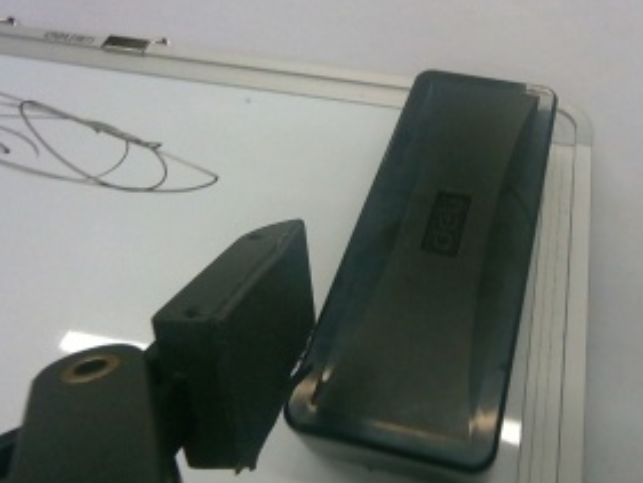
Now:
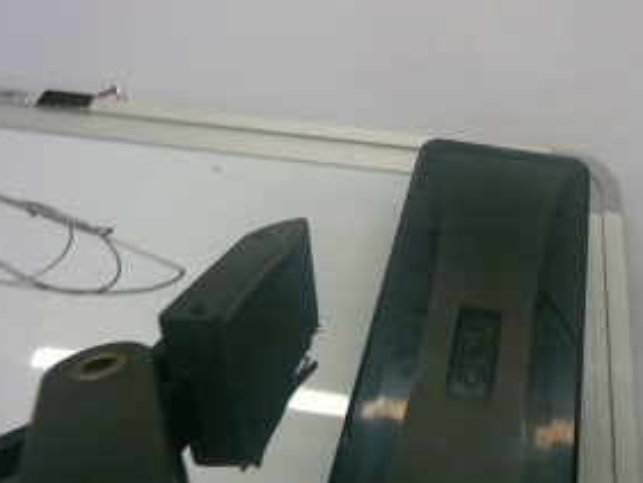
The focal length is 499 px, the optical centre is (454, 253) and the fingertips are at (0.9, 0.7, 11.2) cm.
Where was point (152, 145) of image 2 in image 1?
[195, 81]
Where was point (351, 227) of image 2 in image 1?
[354, 151]
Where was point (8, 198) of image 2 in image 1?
[77, 118]
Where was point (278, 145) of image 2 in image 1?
[298, 84]
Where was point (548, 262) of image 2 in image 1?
[512, 163]
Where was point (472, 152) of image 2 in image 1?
[457, 82]
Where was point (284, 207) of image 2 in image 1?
[301, 132]
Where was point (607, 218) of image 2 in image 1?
[578, 150]
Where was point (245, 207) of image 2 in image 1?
[268, 131]
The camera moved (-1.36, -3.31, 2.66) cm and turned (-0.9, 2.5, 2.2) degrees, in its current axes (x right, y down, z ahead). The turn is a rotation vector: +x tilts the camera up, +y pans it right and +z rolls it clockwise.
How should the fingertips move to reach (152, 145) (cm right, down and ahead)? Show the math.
In image 1: (195, 81)
Lens distortion: small
Corrected for the turn = (195, 81) rotated by (0.9, -2.5, -2.2) degrees = (158, 79)
Shift in y = 79 - 145 = -66 px
Pixels from centre = 79 - 253 = -174 px
Depth = (focal length * move down - pixels from centre * move ahead) / shift = (499 * (-3.31) - (-174) * 2.66) / (-66) = (-1651.69 - (-462.84)) / (-66) = -1188.85 / (-66) = 18.0 cm
Right of the camera = (x - centre x) * depth / focal length = (152 - 454) * 18.0 / 499 = -10.9 cm
Down from the camera = (y - centre y) * depth / focal length = (145 - 253) * 18.0 / 499 = -3.9 cm
From the fingertips = (right, down, depth) - fingertips = (-10.9, -3.9, 18.0) - (0.9, 0.7, 11.2) = (-11.8, -4.6, 6.8) cm
Between the fingers? no
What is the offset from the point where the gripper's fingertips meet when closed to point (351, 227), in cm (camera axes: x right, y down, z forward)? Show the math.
In image 1: (354, 151)
Lens distortion: small
Corrected for the turn = (354, 151) rotated by (0.9, -2.5, -2.2) degrees = (327, 146)
Shift in y = 146 - 227 = -81 px
Pixels from centre = 146 - 253 = -107 px
Depth = (focal length * move down - pixels from centre * move ahead) / shift = (499 * (-3.31) - (-107) * 2.66) / (-81) = (-1651.69 - (-284.62)) / (-81) = -1367.07 / (-81) = 16.9 cm
Right of the camera = (x - centre x) * depth / focal length = (351 - 454) * 16.9 / 499 = -3.5 cm
Down from the camera = (y - centre y) * depth / focal length = (227 - 253) * 16.9 / 499 = -0.9 cm
From the fingertips = (right, down, depth) - fingertips = (-3.5, -0.9, 16.9) - (0.9, 0.7, 11.2) = (-4.4, -1.6, 5.7) cm
Between the fingers? no
